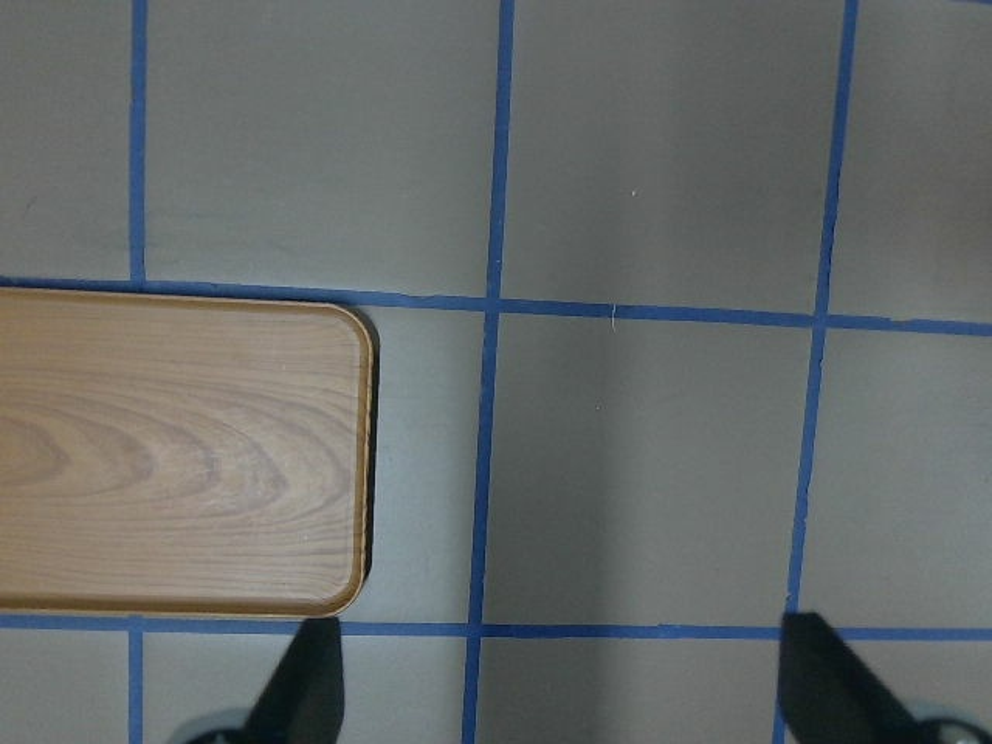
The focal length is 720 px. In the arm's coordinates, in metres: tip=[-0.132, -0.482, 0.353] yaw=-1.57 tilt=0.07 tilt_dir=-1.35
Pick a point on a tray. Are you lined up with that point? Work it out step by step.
Tray: pixel (183, 434)
Going straight down, the gripper lands at: (481, 410)
Gap right in the image ≈ -0.208 m
Gap up in the image ≈ -0.014 m
Image right, in the arm's axes = (cos(yaw), sin(yaw)) = (cos(-1.57), sin(-1.57)) = (0.001, -1.000)
Image up, in the arm's axes = (-sin(yaw), cos(yaw)) = (1.000, 0.001)
Move = gap right · image right + gap up · image up = -0.208 · (0.001, -1.000) + (-0.014) · (1.000, 0.001) = (-0.014, 0.208) m
Goal = tip + move = (-0.132, -0.482) + (-0.014, 0.208) = (-0.146, -0.274) m
Length of the move = √((-0.014)² + 0.208²) = 0.208 m
Lined up (within 0.02 m)? 0.208 ≥ 0.02, so no
